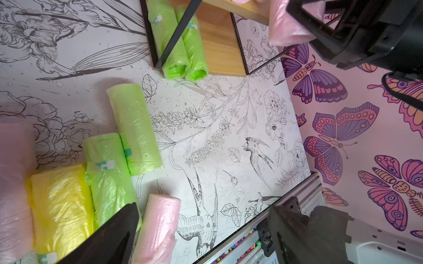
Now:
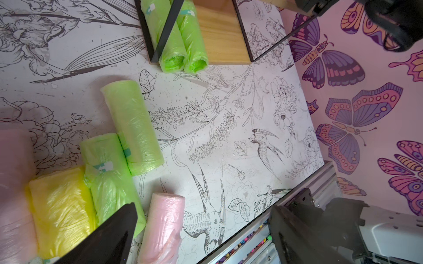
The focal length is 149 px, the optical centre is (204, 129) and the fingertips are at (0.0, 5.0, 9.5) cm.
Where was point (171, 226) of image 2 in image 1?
[167, 227]
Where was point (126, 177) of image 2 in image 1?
[125, 177]
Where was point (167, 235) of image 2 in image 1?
[162, 235]
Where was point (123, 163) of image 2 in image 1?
[123, 163]
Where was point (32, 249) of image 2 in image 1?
[29, 243]
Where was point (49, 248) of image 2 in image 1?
[47, 243]
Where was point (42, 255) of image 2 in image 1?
[38, 250]
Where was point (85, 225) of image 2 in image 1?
[83, 222]
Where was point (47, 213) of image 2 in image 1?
[47, 208]
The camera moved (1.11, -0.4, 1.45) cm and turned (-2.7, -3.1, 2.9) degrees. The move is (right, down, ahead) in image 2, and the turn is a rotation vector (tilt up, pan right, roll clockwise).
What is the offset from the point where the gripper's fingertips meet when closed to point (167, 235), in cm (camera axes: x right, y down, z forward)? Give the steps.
Same point in image 1: (162, 235)
Lens distortion: small
Without the rotation = (162, 235) rotated by (2.7, 3.1, -2.9) degrees = (177, 225)
Shift in x = 177 - 167 = 10 px
Pixels from centre = 177 - 204 = -27 px
Depth = (focal length · move right - pixels from centre · move ahead) / shift = (149 · 1.11 - (-27) · 1.45) / 10 = (165.39 - (-39.15)) / 10 = 204.54 / 10 = 20.5 cm
Right of the camera ≈ -5.1 cm
Down from the camera ≈ 13.8 cm
Offset = (right, down, depth) - fingertips = (-5.1, 13.8, 20.5) - (0.0, 5.0, 9.5) = (-5.1, 8.8, 11.0) cm
Between the fingers? no
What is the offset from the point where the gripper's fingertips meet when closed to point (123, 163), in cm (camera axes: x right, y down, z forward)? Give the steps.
Same point in image 1: (123, 163)
Lens distortion: small, but non-square pixels can throw off triangulation
Estimated depth ≈ 20.2 cm
Right of the camera ≈ -11.1 cm
Down from the camera ≈ 4.4 cm
Offset = (right, down, depth) - fingertips = (-11.1, 4.4, 20.2) - (0.0, 5.0, 9.5) = (-11.1, -0.6, 10.7) cm
Between the fingers? no
